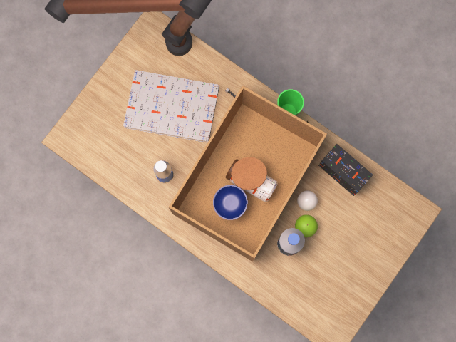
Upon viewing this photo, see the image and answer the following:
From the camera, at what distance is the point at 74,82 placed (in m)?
3.12

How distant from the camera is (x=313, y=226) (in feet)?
7.24

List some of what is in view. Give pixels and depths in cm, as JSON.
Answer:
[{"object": "box", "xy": [345, 169], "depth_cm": 220.4}, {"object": "ball", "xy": [307, 200], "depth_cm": 221.5}]

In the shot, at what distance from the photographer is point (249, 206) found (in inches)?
89.24

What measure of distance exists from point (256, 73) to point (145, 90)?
903 millimetres

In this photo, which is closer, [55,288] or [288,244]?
[288,244]

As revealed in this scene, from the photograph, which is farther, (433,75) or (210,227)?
(433,75)

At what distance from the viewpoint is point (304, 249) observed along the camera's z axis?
2250 mm

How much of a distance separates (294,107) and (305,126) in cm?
16.5

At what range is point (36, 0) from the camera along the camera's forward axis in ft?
10.41

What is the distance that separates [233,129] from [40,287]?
112.9 centimetres

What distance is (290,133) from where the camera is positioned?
90.60 inches

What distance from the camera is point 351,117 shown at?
3.09 metres

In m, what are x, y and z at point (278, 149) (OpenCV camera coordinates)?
(0.145, -0.062, 2.294)

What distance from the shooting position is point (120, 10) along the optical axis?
6.407 ft

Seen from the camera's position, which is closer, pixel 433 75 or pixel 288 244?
pixel 288 244

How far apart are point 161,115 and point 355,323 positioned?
0.79 m

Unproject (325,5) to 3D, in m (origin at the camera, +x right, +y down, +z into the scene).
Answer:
(0.382, -0.651, 3.168)
